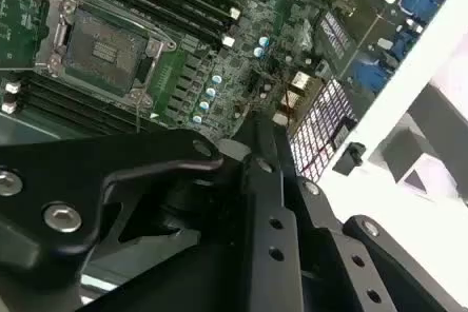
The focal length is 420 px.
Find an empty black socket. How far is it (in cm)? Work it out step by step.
Location: (103, 38)
Opposite edges: (70, 39), (137, 69)
Size in the image = √((137 − 70)² + (69 − 39)²) = 73 px
True size ≈ 5.8 cm
Depth = focal length × true size ÷ size in the image = 420 × 5.8 ÷ 73 = 33.4 cm
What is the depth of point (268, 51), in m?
0.338
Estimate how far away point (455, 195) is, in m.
0.422
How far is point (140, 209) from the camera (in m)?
0.103
